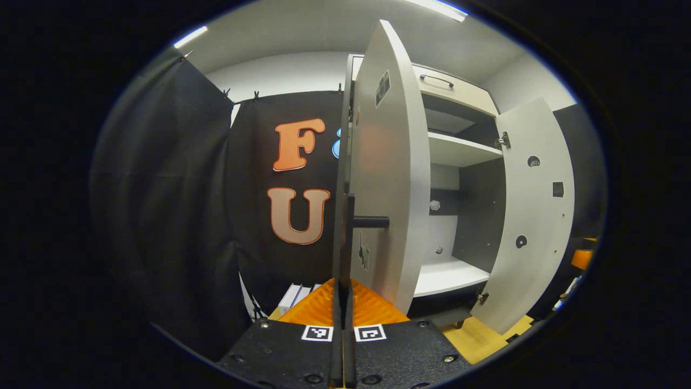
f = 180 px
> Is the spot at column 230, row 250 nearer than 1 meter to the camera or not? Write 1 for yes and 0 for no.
1
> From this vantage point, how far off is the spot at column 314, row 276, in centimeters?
Around 58.1 centimeters.
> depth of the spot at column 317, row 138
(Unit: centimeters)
Somewhere near 61.8 centimeters.
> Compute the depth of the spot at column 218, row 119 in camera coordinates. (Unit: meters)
It's roughly 0.530 meters from the lens.
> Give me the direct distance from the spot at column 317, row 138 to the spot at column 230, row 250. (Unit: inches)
Looks like 24.0 inches.
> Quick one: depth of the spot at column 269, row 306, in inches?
22.3 inches, roughly.
